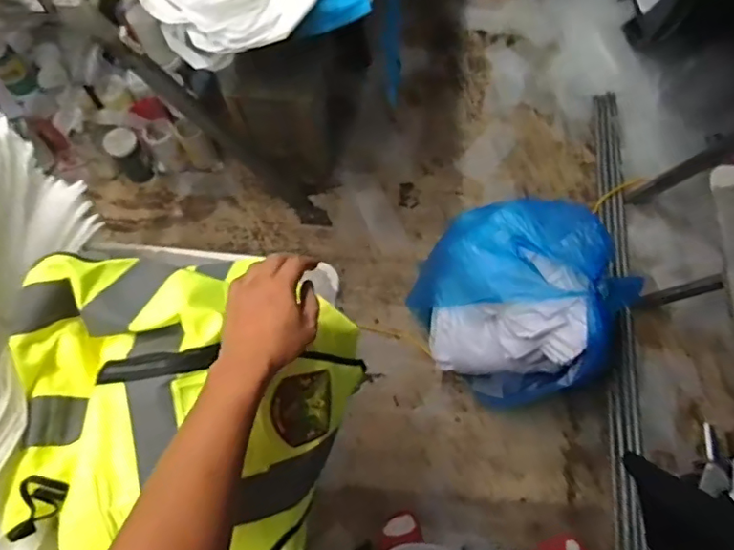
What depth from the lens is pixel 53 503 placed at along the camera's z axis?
511 millimetres

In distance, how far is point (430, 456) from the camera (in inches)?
58.43

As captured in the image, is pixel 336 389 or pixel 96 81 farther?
pixel 96 81

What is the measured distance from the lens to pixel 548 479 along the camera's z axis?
147.3 centimetres

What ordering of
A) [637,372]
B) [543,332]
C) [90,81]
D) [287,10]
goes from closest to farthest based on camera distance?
1. [287,10]
2. [543,332]
3. [637,372]
4. [90,81]

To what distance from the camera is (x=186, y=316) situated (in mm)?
557

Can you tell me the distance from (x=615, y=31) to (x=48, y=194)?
1.979m

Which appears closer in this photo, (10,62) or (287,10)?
(287,10)

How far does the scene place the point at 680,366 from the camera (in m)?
1.611

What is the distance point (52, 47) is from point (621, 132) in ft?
6.732

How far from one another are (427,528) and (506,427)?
346mm

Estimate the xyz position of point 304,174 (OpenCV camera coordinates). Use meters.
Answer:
(-0.197, -0.317, 1.694)

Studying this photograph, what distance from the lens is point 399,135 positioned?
177.2 centimetres

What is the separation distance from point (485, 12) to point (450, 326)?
4.355 ft

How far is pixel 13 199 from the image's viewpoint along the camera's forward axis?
0.635 m

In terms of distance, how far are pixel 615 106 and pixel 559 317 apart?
1131 millimetres

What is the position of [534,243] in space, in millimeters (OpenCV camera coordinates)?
(399, -74, 1275)

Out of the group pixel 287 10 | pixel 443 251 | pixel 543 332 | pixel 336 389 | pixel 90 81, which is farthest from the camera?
pixel 90 81

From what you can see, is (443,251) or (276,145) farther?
(276,145)

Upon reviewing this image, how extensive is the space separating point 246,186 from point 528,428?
1.170 m

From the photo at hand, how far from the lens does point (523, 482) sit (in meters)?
1.464

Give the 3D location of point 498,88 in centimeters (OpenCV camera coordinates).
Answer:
(48.2, -68.5, 196.6)

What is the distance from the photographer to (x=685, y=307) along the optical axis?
163.7 centimetres
